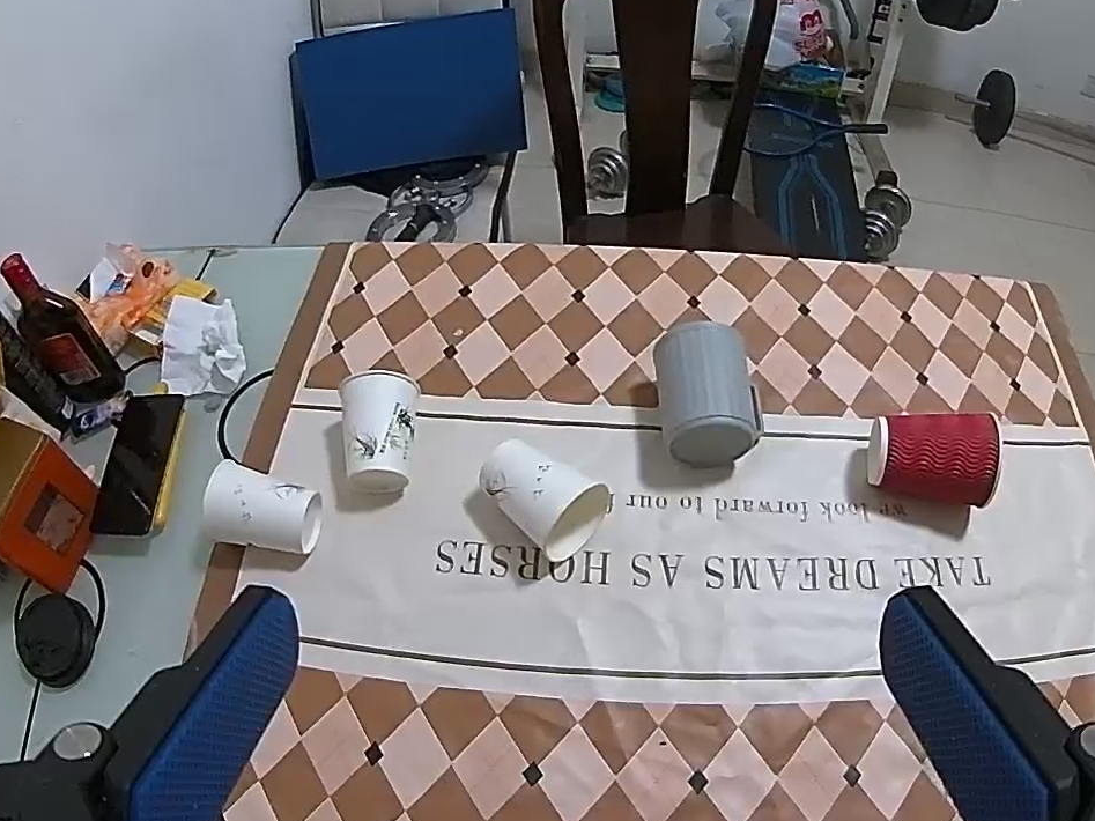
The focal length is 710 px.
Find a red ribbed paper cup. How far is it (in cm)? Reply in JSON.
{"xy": [923, 457], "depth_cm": 52.8}
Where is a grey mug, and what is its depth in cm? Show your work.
Position in the image: (704, 384)
Endpoints: (695, 322), (719, 465)
Apparent size = √((719 − 695)² + (465 − 322)²) = 145 px
Physical size ≈ 12.1 cm
Depth = focal length × physical size / apparent size = 710 × 12.1 / 145 = 59.2 cm
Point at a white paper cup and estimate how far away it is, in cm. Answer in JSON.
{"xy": [556, 504], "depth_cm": 50.1}
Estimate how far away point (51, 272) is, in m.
0.617
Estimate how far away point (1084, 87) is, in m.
2.071
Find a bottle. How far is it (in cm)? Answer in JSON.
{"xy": [56, 326], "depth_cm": 54.7}
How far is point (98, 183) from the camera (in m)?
0.681
